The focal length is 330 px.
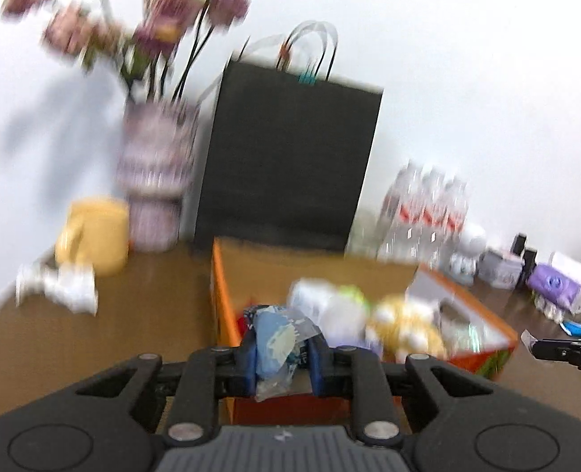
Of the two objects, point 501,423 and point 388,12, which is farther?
point 388,12

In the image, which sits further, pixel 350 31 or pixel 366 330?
pixel 350 31

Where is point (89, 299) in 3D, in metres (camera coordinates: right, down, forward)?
(-0.228, 0.070, 0.324)

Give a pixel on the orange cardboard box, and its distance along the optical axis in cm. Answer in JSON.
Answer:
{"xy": [223, 292], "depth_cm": 29.3}

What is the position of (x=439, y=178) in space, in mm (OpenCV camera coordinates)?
(314, -124, 648)

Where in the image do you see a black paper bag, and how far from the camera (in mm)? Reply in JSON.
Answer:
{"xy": [286, 159], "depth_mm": 510}

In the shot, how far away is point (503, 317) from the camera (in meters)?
0.545

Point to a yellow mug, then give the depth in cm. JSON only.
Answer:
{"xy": [96, 234], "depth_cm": 38.7}

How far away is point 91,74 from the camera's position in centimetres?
49.8

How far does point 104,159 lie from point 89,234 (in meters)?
0.240

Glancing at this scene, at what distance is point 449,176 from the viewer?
689mm

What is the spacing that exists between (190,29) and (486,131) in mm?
667

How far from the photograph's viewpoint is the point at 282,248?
54.8 cm

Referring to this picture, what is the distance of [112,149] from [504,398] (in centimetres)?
65.6

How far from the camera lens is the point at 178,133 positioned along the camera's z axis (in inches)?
18.32

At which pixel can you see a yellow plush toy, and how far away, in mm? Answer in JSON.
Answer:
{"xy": [409, 323], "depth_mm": 347}

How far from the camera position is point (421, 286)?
49.7 cm

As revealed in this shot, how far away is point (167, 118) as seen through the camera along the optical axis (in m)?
0.444

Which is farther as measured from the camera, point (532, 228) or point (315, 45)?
point (532, 228)

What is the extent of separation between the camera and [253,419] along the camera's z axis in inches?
8.82

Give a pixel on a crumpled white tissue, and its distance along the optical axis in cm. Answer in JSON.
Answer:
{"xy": [59, 288], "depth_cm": 32.0}

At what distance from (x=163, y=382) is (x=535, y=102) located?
98.2cm
